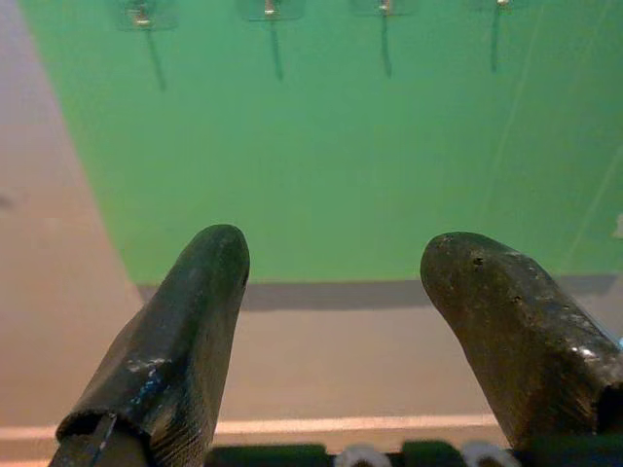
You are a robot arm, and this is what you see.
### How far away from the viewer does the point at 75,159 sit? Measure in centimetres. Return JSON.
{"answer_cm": 38.2}

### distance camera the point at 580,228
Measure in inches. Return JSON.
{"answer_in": 16.7}

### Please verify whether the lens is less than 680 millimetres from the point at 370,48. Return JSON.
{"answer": true}

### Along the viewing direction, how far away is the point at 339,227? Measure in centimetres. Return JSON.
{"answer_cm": 42.0}

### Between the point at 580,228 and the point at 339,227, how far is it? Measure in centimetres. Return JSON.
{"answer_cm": 26.2}

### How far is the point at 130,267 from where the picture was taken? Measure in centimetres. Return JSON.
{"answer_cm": 45.3}

